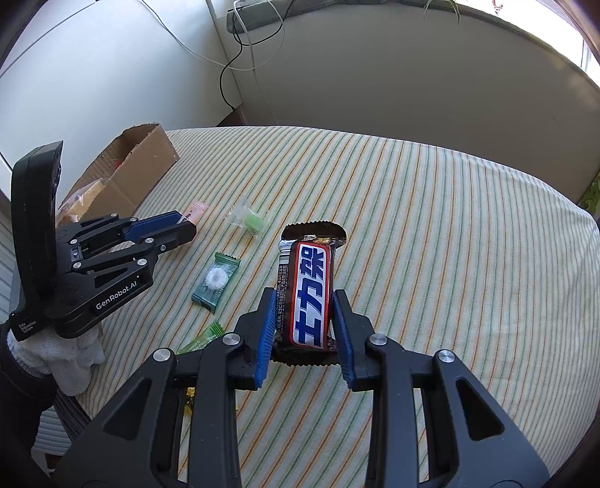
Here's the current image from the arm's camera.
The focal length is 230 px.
3D distance between the point at column 329, row 348 and the point at column 126, row 243: 25.4 cm
camera-to-point at column 373, row 274 distance: 15.3 cm
the point at column 126, row 243 camera depth: 21.8 cm
3D dist the point at column 360, row 172 to the point at column 295, row 220: 7.9 cm
viewer distance to the point at column 360, row 172: 20.7 cm
d(the point at column 345, row 92, the point at column 373, row 274): 49.5 cm
farther object (the point at column 295, row 220 | the point at column 345, row 92): The point at column 345, row 92
